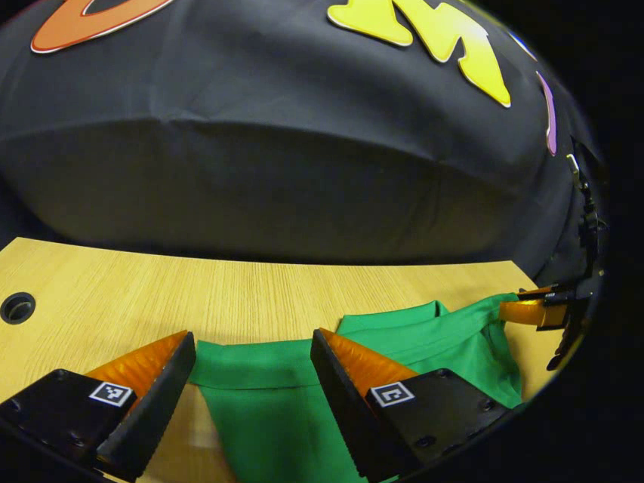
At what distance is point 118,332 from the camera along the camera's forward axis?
0.428 ft

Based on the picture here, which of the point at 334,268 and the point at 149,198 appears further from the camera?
the point at 334,268

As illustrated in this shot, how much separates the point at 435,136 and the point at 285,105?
0.601 feet

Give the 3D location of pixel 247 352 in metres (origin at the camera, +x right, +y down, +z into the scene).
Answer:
(-0.054, 0.102, 0.167)

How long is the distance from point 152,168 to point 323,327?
0.24m

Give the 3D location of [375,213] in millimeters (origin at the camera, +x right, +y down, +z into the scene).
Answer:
(67, -38, 290)

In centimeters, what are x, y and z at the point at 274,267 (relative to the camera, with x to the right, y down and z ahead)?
(-5.5, 3.5, 27.6)

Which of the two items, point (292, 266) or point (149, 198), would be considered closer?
point (149, 198)

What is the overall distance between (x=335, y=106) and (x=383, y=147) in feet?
0.23

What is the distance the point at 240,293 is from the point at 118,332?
0.12 meters

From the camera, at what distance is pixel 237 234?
259mm

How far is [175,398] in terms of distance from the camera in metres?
0.08

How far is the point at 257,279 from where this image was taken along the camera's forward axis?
24.9 centimetres

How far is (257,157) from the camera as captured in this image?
0.21m

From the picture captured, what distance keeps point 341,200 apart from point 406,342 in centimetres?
18.4

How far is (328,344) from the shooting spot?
13.0cm

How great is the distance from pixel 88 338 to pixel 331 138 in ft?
1.00

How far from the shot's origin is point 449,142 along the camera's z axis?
10.09 inches

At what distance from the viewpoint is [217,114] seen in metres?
0.18

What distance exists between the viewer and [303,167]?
23.2 centimetres

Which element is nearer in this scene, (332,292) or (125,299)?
(125,299)
